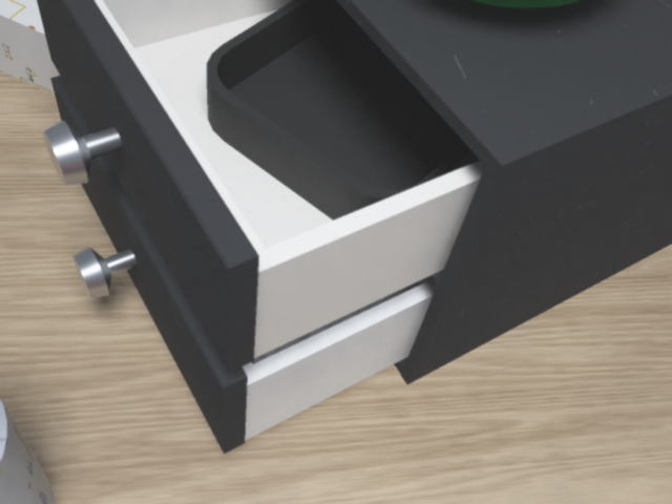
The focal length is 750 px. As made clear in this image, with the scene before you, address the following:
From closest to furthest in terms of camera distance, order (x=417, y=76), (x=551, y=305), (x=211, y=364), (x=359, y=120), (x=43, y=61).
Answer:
(x=417, y=76) → (x=211, y=364) → (x=359, y=120) → (x=551, y=305) → (x=43, y=61)

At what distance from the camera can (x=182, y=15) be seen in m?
0.416

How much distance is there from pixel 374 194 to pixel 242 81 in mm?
120

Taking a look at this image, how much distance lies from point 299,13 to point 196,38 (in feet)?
0.205

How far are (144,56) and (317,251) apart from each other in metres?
0.202

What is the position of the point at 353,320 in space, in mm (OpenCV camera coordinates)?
(8, 33, 359)

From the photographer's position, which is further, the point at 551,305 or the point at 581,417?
the point at 551,305

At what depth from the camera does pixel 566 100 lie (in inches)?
11.84

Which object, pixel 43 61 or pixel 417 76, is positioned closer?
pixel 417 76

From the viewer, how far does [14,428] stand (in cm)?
29.7

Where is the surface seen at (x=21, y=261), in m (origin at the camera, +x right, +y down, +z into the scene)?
(-0.186, 0.006, 0.441)

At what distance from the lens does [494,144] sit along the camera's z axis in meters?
0.281

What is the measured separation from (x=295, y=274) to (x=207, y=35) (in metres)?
0.209

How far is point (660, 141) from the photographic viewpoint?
1.131 feet

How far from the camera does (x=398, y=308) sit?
366 mm

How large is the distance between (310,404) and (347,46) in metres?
0.205

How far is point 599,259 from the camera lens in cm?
44.0

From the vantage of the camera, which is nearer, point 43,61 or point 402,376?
point 402,376

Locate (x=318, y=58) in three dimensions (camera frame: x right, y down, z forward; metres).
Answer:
(-0.010, -0.110, 0.424)

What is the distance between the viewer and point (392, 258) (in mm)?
314

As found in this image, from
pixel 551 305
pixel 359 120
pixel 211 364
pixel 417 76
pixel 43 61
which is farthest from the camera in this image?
pixel 43 61

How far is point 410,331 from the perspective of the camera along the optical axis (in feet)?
1.295

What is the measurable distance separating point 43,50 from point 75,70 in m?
0.160
